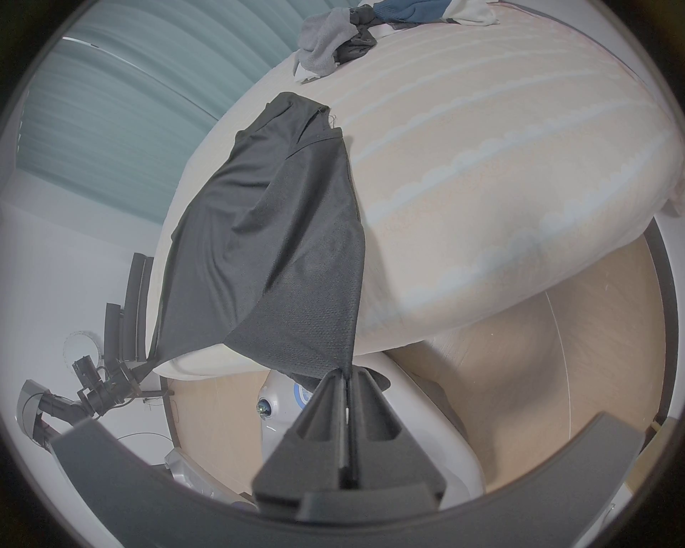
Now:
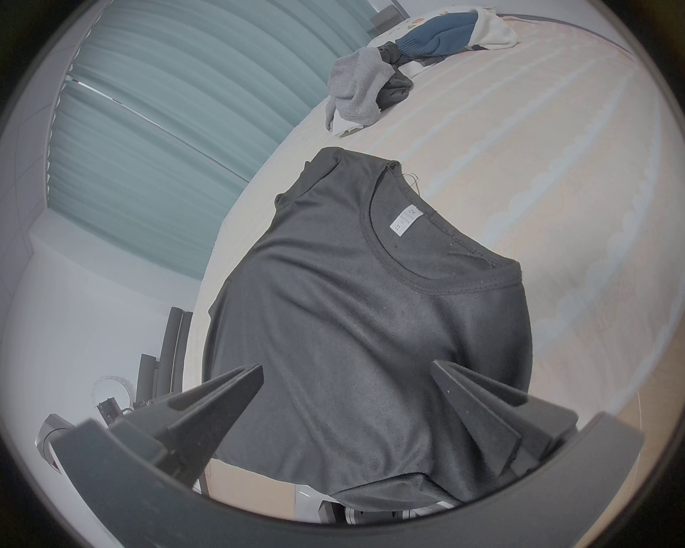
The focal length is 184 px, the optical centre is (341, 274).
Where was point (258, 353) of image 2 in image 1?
[207, 257]
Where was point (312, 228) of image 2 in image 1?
[258, 157]
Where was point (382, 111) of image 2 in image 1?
[339, 65]
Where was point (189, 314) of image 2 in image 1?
[151, 259]
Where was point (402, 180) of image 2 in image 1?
[326, 120]
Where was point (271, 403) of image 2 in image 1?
[211, 291]
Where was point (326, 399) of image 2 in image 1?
[245, 273]
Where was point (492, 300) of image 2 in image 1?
[350, 192]
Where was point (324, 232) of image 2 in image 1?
[265, 158]
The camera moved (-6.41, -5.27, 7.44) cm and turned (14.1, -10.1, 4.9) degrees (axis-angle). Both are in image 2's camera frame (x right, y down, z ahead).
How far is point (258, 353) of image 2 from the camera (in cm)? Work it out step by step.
Same point in image 1: (207, 257)
Lens distortion: too large to triangulate
Depth by eye ~ 24.5 cm
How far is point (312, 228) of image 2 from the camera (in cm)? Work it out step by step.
Same point in image 1: (258, 157)
Lens distortion: too large to triangulate
Depth by eye ~ 26.0 cm
